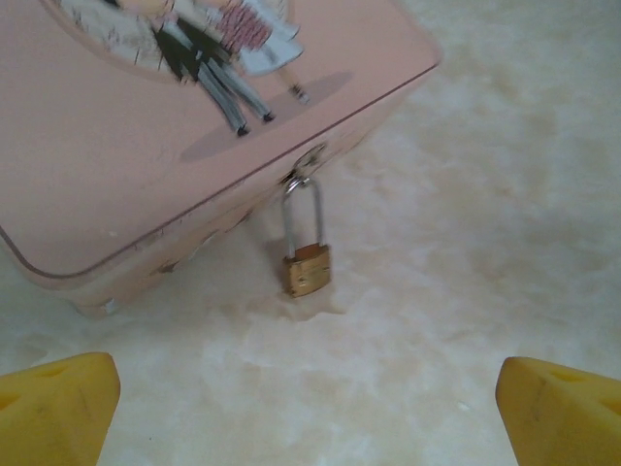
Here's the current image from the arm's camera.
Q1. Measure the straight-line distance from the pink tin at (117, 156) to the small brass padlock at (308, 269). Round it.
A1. It comes to 12 cm.

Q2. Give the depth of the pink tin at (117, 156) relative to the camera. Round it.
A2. Depth: 14 cm.

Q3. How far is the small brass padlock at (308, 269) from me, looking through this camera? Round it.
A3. 22 cm.

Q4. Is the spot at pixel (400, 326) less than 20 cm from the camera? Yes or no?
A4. no

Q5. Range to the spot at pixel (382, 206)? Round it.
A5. Approximately 29 cm.

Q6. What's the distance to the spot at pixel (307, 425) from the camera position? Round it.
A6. 22 cm, roughly.

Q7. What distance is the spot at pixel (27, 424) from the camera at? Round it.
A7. The spot at pixel (27, 424) sits about 7 cm away.

